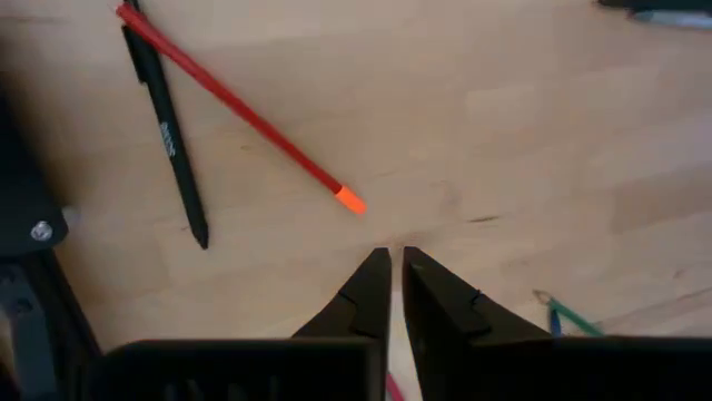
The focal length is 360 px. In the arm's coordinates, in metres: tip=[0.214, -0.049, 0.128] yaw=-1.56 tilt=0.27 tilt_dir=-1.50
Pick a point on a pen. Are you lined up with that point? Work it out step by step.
Pen: at (167, 133)
Going straight down, the gripper lands at: (319, 167)
Gap right in the picture ≈ -0.088 m
Gap up in the picture ≈ 0.026 m
Picture right, in the arm's axes = (cos(yaw), sin(yaw)) = (cos(-1.56), sin(-1.56)) = (0.011, -1.000)
Picture up, in the arm's axes = (-sin(yaw), cos(yaw)) = (1.000, 0.011)
Move = gap right × picture right + gap up × picture up = -0.088 × (0.011, -1.000) + 0.026 × (1.000, 0.011) = (0.025, 0.088) m
Target = tip + move = (0.214, -0.049) + (0.025, 0.088) = (0.239, 0.039) m
Length of the move = √(0.025² + 0.088²) = 0.091 m
Lined up (within 0.02 m)? 0.091 ≥ 0.02, so no
